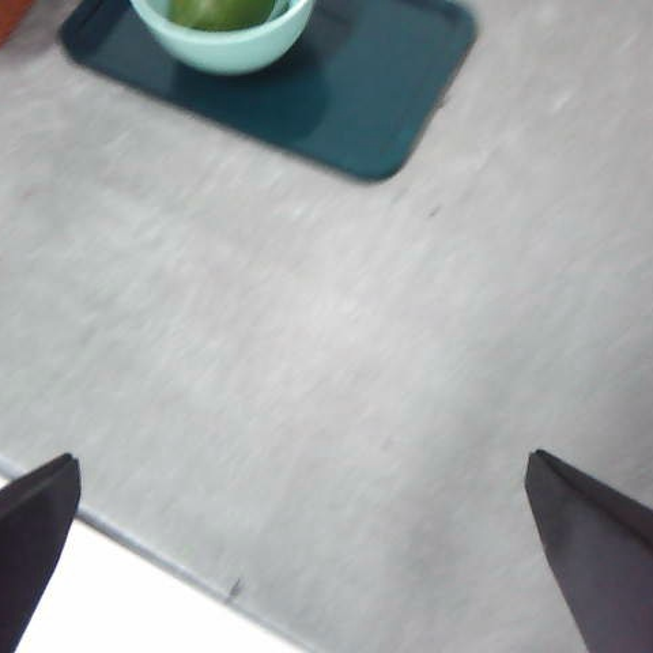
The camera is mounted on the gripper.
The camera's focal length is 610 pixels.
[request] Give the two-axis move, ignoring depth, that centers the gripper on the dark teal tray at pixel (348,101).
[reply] 3.0 cm to the right, then 6.3 cm up
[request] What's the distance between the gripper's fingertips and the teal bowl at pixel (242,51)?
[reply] 32.5 cm
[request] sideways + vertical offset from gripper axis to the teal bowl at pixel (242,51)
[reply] 3.8 cm to the left, then 9.2 cm up
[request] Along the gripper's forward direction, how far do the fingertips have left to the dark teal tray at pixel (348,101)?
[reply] 33.4 cm
